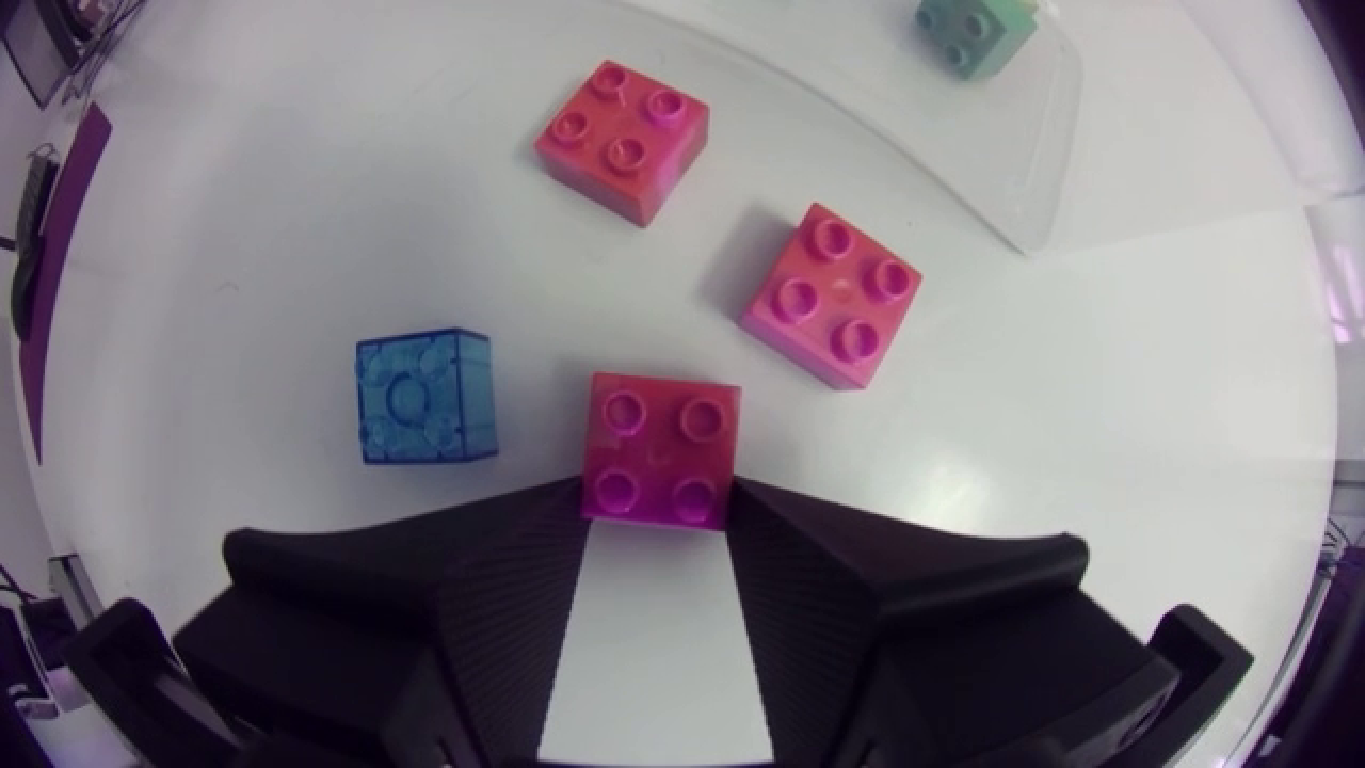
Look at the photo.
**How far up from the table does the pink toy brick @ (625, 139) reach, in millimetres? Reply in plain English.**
It stands 23 millimetres high.

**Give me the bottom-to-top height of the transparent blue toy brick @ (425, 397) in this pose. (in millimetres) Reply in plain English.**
I'd say 19 millimetres.

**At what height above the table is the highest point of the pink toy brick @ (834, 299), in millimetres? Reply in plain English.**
It reaches 23 millimetres.

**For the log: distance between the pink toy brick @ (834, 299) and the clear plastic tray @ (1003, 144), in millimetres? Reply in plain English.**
~99 millimetres

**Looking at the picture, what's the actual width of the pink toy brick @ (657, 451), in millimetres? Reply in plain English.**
Approximately 29 millimetres.

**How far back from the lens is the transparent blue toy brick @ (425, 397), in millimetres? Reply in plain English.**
The transparent blue toy brick @ (425, 397) sits about 104 millimetres away.

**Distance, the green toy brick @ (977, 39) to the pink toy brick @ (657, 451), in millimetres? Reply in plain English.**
Straight line: 151 millimetres.

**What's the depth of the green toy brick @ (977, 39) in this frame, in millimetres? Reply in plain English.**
About 100 millimetres.

